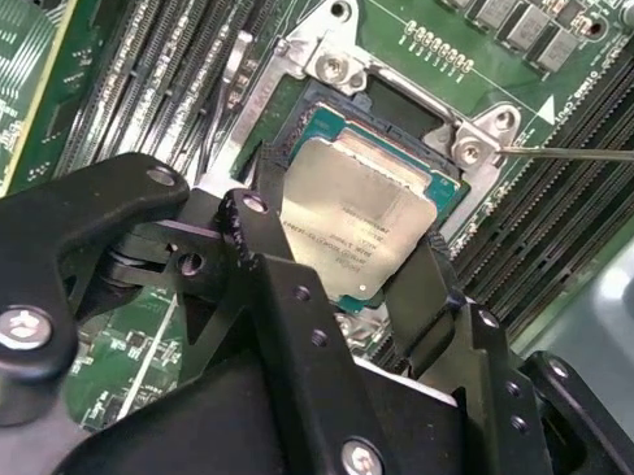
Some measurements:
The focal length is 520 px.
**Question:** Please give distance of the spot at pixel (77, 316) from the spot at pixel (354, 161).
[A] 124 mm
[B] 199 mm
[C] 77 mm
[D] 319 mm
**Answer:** [C] 77 mm

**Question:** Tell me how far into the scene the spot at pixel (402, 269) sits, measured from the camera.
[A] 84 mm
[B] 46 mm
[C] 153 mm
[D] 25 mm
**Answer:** [C] 153 mm

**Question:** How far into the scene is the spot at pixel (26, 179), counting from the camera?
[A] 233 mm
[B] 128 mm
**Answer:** [B] 128 mm

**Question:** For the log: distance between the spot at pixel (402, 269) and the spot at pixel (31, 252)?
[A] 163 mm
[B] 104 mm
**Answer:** [B] 104 mm

